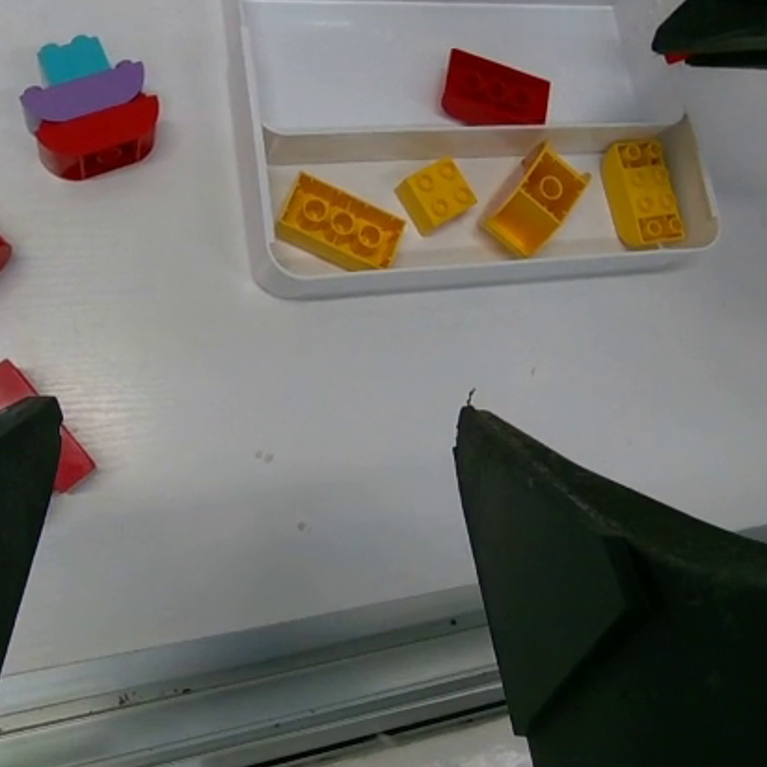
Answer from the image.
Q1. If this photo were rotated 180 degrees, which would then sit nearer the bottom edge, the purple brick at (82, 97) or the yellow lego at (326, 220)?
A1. The purple brick.

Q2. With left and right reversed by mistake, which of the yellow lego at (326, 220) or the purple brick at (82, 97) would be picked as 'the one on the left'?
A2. The yellow lego.

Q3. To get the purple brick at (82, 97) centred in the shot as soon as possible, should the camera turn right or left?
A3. Left.

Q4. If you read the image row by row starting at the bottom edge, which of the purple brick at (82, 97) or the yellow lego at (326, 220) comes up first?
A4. The yellow lego.

